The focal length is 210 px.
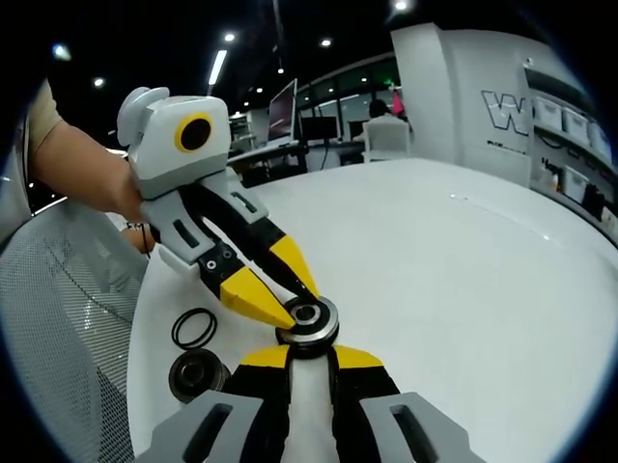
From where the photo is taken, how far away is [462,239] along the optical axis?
0.700 feet

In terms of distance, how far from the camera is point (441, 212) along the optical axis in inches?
11.40

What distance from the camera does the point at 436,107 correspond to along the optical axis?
1498 millimetres

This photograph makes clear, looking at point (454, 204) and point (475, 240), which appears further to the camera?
point (454, 204)

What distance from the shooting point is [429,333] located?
117 mm

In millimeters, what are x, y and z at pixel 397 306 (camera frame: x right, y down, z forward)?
(67, 48, 145)

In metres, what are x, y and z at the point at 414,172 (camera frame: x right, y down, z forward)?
(0.349, -0.246, 0.595)

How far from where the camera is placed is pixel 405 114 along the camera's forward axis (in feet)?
6.052

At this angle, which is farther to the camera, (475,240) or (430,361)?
(475,240)

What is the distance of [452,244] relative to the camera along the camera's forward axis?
0.207m

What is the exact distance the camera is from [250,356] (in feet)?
0.288

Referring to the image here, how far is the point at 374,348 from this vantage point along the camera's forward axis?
0.117 metres

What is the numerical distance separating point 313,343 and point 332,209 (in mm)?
254

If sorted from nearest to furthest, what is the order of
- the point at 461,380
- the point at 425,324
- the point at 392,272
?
the point at 461,380, the point at 425,324, the point at 392,272

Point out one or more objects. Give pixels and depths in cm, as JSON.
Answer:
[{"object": "small dark-rimmed metal wheel", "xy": [308, 318], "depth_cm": 12.5}]

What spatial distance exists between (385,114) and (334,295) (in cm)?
215.8

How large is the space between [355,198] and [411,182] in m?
0.209

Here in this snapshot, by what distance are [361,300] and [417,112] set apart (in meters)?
2.475
